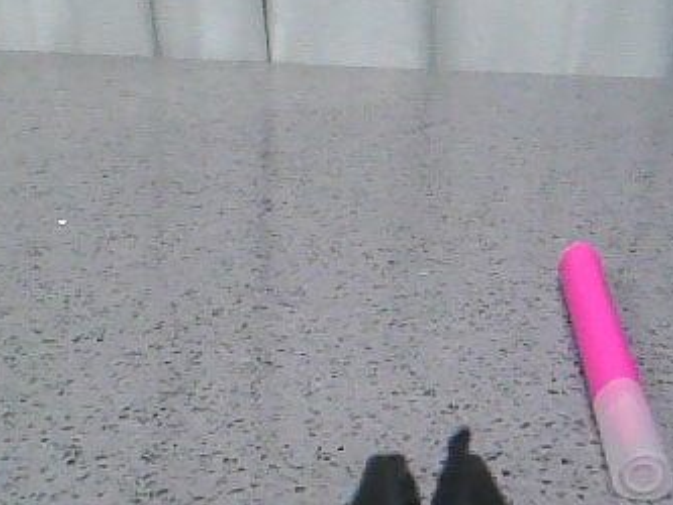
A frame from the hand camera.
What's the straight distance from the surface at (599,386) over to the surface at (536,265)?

10.2 cm

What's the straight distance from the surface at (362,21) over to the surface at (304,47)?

4.2 cm

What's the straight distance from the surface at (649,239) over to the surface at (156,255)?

19.5 cm

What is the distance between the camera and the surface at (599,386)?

27.9 cm

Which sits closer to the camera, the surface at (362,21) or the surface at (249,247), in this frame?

The surface at (249,247)

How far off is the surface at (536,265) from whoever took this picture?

37.6 cm

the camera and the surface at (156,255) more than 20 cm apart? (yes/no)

Yes

